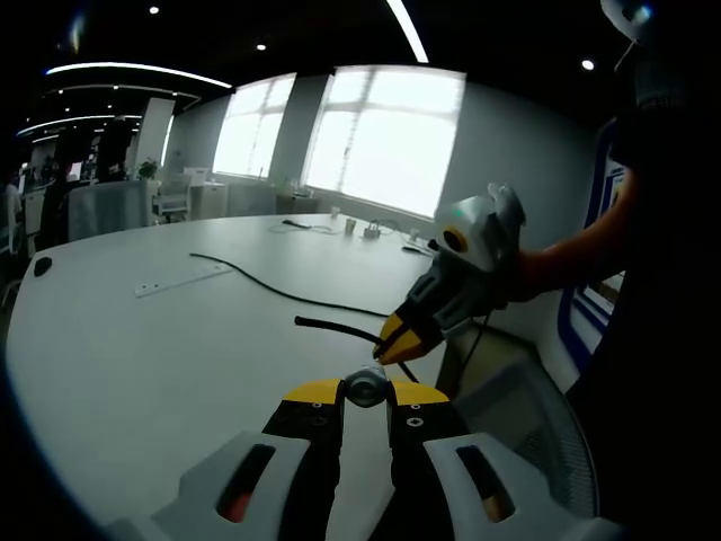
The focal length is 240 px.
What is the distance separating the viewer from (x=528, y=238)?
2013 millimetres

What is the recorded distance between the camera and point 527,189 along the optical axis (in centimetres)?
192.0

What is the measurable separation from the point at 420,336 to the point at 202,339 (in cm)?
35.4

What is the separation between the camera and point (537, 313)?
2.064 m

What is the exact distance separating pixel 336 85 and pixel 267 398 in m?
3.690

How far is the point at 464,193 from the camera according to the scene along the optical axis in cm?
222.8

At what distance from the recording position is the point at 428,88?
212.8 cm

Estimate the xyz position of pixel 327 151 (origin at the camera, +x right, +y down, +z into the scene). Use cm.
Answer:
(-49.8, -161.6, 285.8)

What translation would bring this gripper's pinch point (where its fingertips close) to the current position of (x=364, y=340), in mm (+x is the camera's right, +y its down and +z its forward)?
(-4, 78, 349)

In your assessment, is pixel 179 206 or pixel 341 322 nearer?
pixel 341 322

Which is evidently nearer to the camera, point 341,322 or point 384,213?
point 341,322

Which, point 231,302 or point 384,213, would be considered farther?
point 384,213

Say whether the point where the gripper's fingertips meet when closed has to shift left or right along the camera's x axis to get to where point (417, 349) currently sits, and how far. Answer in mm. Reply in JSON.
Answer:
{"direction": "right", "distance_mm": 46}

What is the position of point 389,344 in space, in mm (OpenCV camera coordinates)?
(25, 71, 231)

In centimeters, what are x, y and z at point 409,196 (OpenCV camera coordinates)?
(50.2, -85.4, 254.3)

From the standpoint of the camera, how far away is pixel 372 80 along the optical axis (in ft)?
7.810

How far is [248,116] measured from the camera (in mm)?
3360

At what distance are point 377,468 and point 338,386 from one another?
21.1 centimetres

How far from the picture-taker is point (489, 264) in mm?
187

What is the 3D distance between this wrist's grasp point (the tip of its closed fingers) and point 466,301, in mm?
135

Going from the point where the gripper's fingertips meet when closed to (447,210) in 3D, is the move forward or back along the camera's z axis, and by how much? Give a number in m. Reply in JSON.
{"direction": "forward", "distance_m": 0.087}

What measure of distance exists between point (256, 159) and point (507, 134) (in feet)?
12.171

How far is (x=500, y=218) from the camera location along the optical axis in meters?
0.172

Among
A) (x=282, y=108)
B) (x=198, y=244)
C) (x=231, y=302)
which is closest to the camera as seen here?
(x=231, y=302)

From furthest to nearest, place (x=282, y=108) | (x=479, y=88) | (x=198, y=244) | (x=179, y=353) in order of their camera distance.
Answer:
(x=282, y=108)
(x=479, y=88)
(x=198, y=244)
(x=179, y=353)

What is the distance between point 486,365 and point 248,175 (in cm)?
432.8

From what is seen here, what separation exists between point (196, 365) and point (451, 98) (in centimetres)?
304.4
